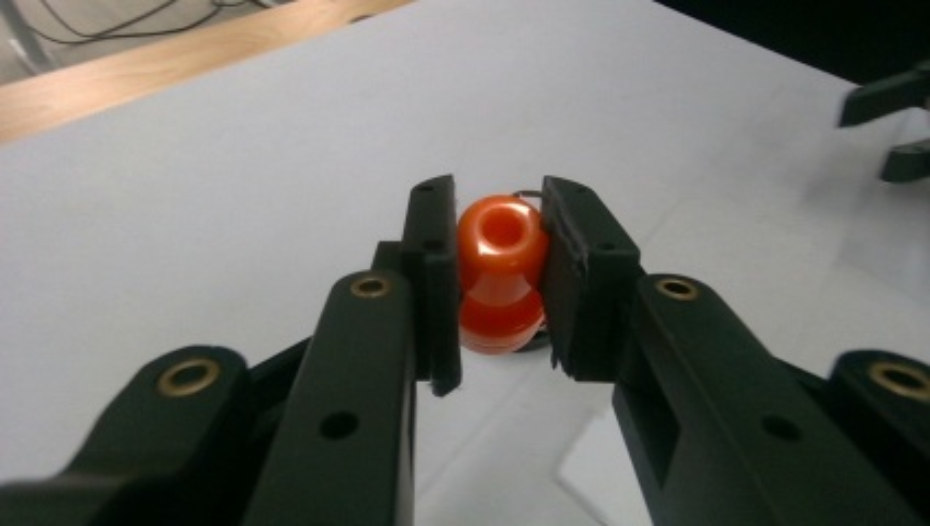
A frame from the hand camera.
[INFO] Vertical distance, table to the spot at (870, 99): 6 centimetres.
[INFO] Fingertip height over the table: 11 centimetres.
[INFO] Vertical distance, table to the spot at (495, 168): 0 centimetres.
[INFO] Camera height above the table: 19 centimetres.
